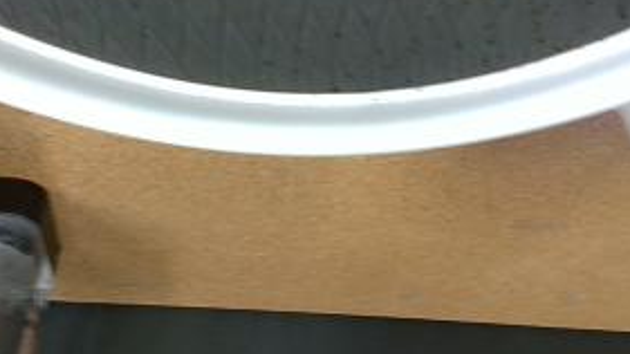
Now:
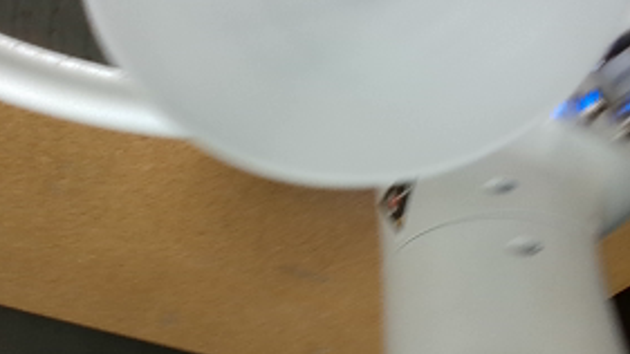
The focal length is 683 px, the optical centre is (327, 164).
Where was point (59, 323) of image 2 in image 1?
[310, 316]
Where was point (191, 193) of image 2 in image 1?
[410, 172]
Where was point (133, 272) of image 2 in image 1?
[368, 257]
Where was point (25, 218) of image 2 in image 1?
[260, 230]
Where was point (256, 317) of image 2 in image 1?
[499, 276]
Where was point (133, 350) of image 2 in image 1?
[384, 329]
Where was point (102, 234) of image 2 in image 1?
[331, 229]
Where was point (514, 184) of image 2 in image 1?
out of view
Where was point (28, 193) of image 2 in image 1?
[257, 207]
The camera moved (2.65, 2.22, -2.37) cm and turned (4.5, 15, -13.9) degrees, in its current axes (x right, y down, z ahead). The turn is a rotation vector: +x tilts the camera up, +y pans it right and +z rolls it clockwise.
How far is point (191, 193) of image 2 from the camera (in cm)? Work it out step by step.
Match in image 1: (410, 172)
Lens distortion: small
Corrected for the turn = (410, 172) rotated by (-4.5, -15, 13.9) degrees = (221, 224)
Parallax in y = 224 − 193 = 31 px
Pixels from centre = 224 − 164 = 60 px
Depth = (focal length × move down − pixels from centre × move ahead) / parallax = (683 × 2.22 − 60 × (-2.37)) / 31 = (1516.26 − (-142.2)) / 31 = 1658.46 / 31 = 53.5 cm
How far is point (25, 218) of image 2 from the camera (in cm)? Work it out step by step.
Match in image 1: (260, 230)
Lens distortion: small
Corrected for the turn = (260, 230) rotated by (-4.5, -15, 13.9) degrees = (48, 248)
Parallax in y = 248 − 218 = 30 px
Pixels from centre = 248 − 164 = 84 px
Depth = (focal length × move down − pixels from centre × move ahead) / parallax = (683 × 2.22 − 84 × (-2.37)) / 30 = (1516.26 − (-199.08)) / 30 = 1715.34 / 30 = 57.2 cm
